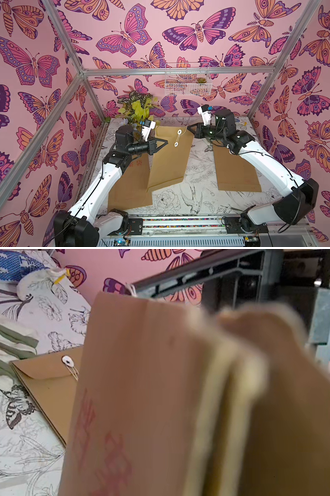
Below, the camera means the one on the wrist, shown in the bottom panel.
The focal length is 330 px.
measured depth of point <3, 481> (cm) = 40.5
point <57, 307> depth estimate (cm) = 72.2
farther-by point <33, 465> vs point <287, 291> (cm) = 25.4
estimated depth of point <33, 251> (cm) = 79.4
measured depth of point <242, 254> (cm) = 18.3
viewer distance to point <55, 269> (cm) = 72.0
